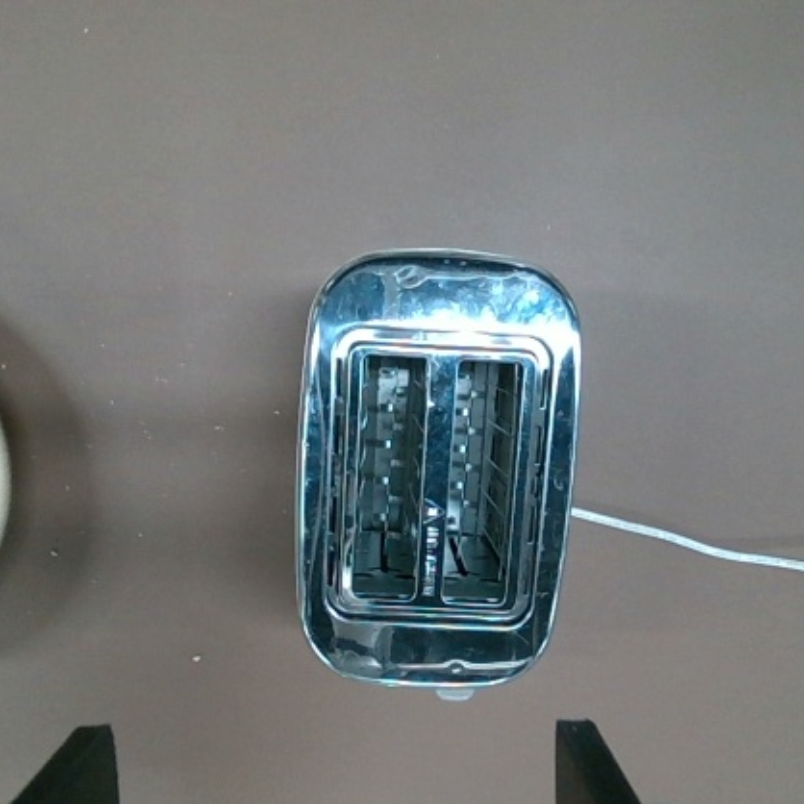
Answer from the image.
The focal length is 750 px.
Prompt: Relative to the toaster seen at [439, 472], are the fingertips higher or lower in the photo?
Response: lower

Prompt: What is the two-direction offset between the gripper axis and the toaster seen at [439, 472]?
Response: right by 1.7 in, up by 1.0 in

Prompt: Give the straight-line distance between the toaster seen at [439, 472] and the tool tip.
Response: around 10.4 in

